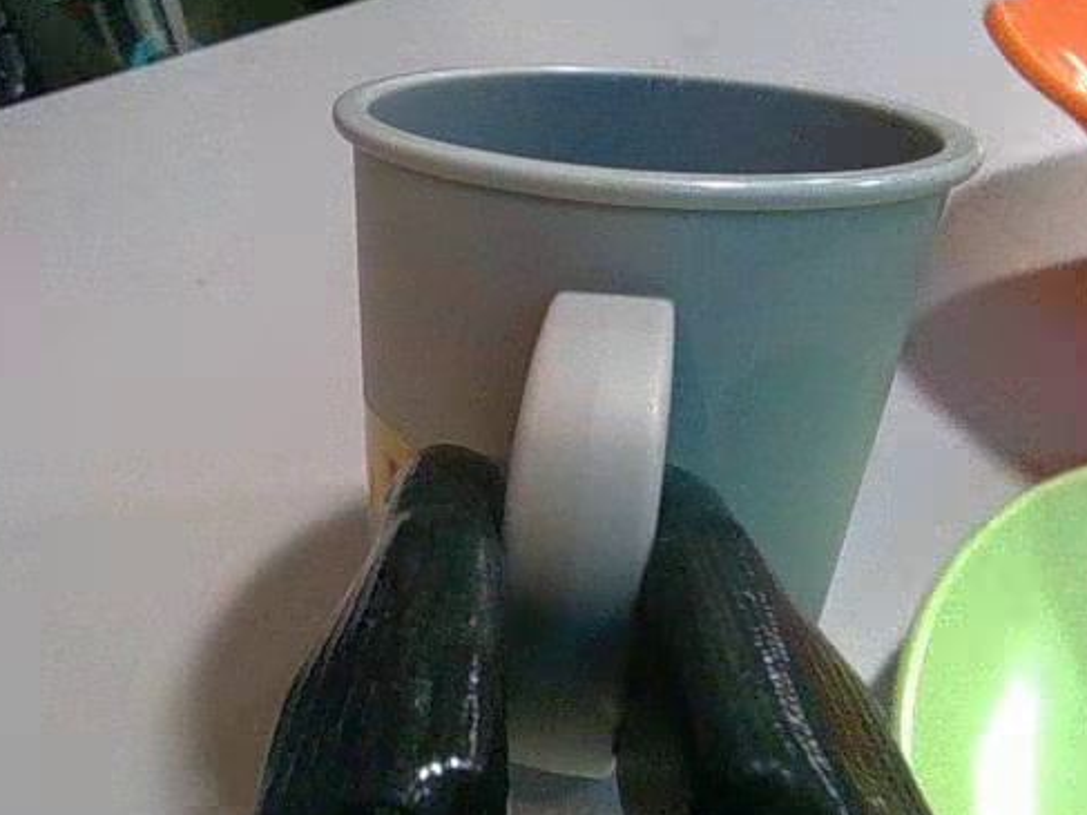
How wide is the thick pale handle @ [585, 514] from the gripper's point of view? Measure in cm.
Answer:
about 1.2 cm
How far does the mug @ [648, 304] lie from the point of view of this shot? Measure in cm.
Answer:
about 9.0 cm
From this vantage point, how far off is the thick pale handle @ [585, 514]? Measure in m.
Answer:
about 0.071 m
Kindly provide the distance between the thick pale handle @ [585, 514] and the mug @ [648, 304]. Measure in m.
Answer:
about 0.028 m
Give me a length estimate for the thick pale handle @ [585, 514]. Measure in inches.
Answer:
about 1.8 in
